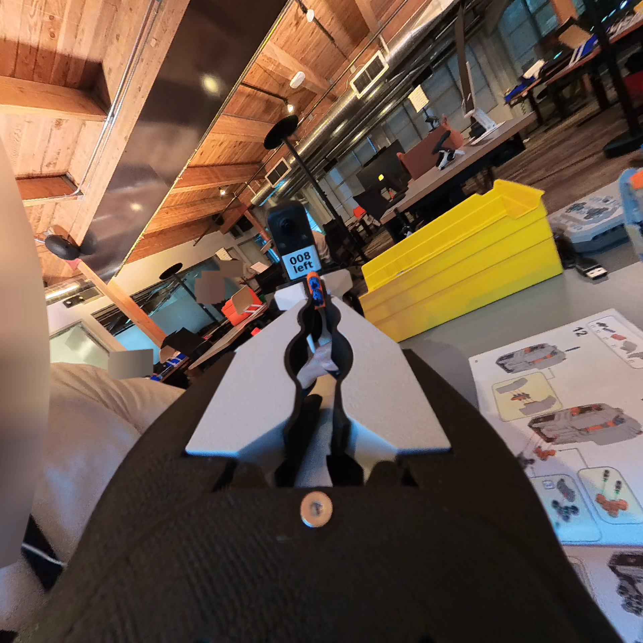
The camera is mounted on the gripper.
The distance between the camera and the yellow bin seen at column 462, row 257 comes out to 34 cm.
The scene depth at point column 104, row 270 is 429 cm.
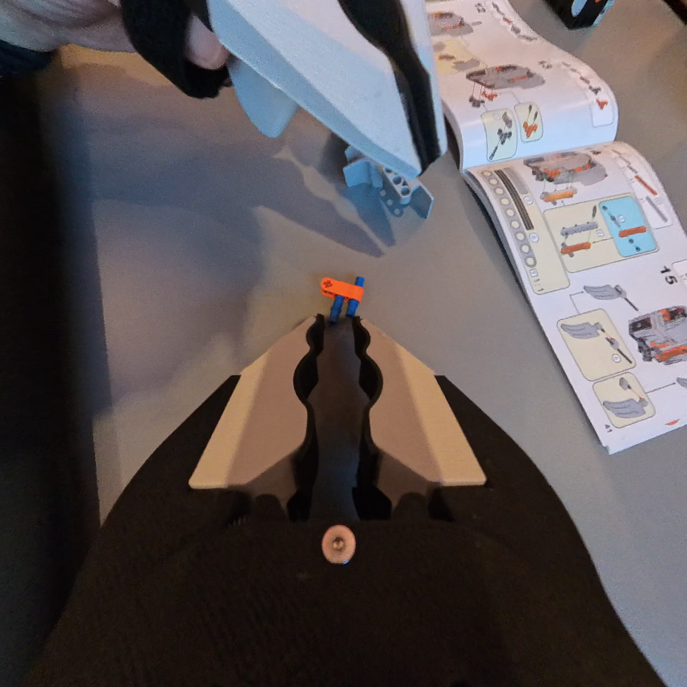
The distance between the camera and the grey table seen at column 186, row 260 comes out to 16 cm.
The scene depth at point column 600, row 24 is 26 cm.
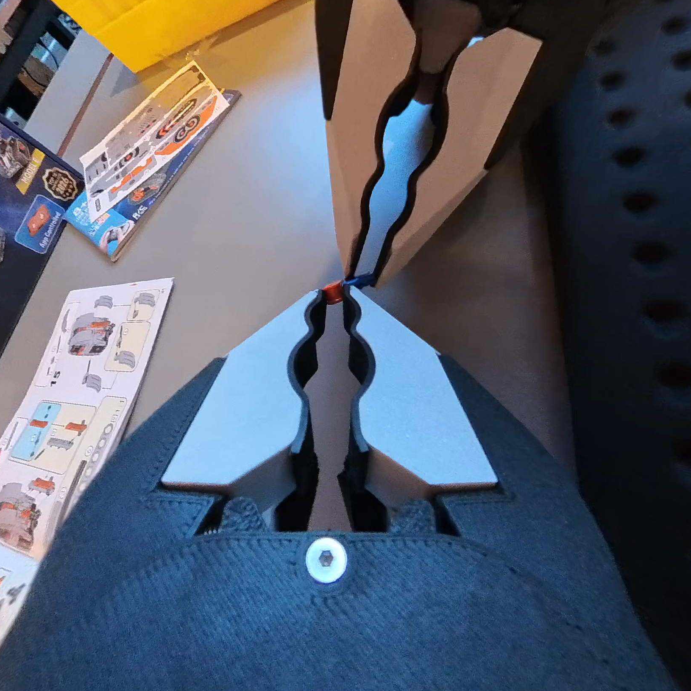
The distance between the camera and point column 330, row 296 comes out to 14 cm.
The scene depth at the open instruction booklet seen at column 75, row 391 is 24 cm.
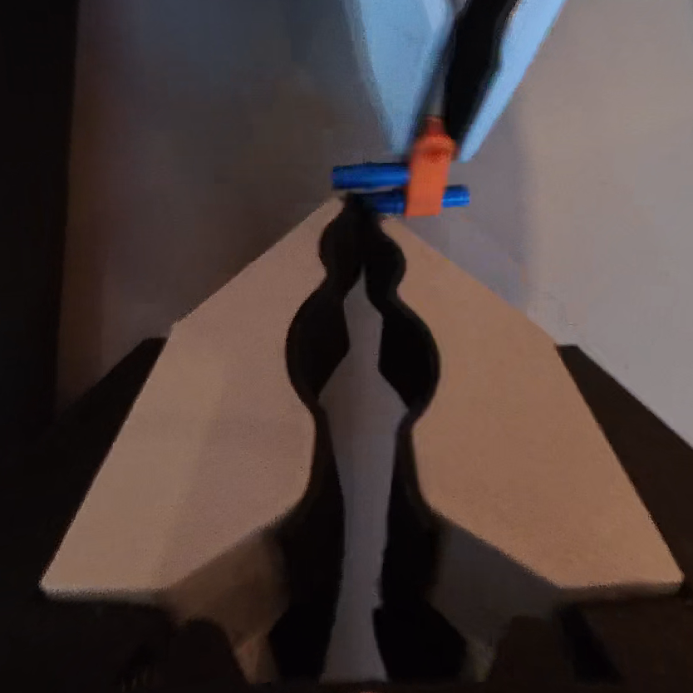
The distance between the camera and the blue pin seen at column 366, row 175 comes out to 13 cm.
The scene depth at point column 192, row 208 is 15 cm.
